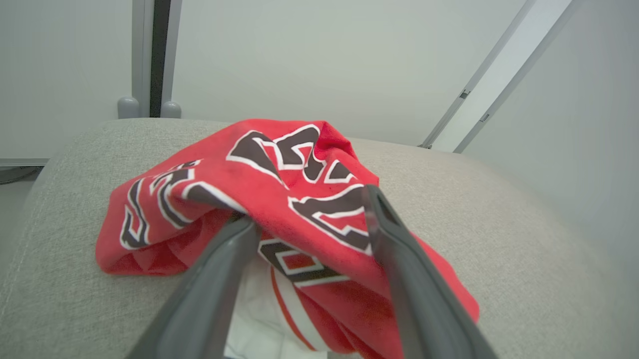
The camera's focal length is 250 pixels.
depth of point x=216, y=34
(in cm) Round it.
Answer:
Approx. 49 cm
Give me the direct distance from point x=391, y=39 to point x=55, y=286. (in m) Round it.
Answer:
Approx. 0.80 m
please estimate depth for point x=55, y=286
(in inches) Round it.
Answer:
Approx. 5 in
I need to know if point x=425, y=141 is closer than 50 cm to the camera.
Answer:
No
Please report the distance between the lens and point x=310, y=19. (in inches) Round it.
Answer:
Approx. 22 in
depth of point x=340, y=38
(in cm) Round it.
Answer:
Approx. 61 cm
